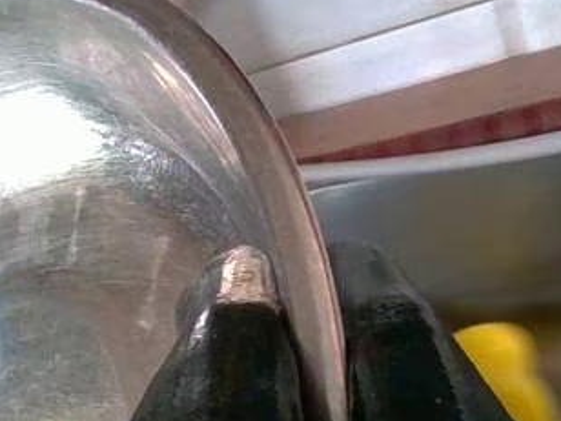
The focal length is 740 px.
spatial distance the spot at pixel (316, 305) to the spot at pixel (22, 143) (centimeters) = 10
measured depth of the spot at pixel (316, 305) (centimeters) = 7
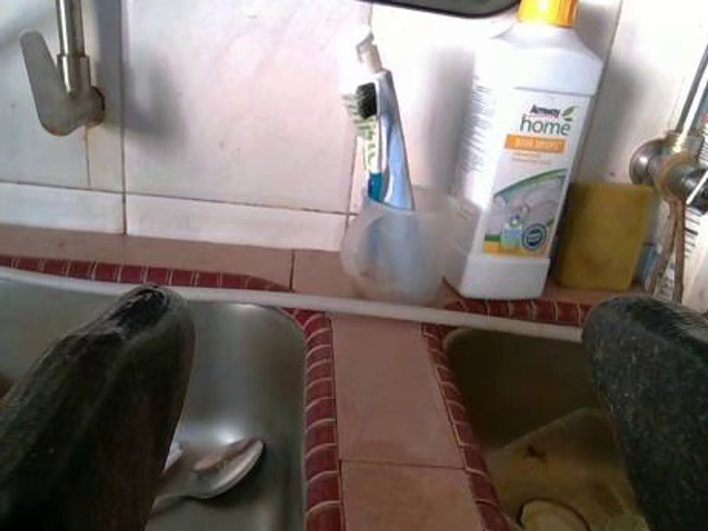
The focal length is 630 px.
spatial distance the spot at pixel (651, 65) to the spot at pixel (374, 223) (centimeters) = 27
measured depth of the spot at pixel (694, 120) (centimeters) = 49
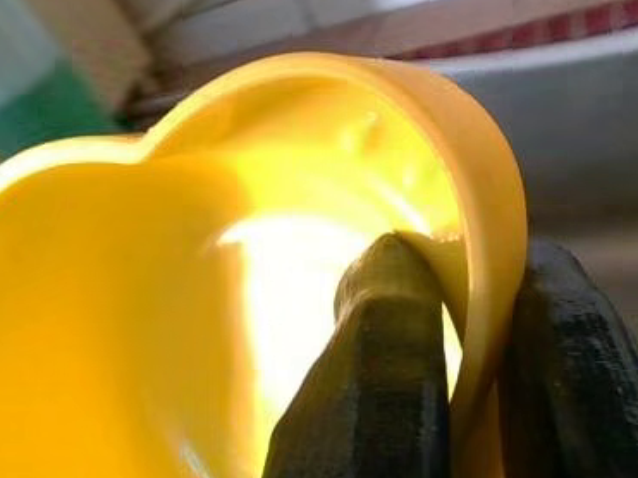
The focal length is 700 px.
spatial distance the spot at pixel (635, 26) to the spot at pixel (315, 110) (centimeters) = 26
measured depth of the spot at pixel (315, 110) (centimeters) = 10
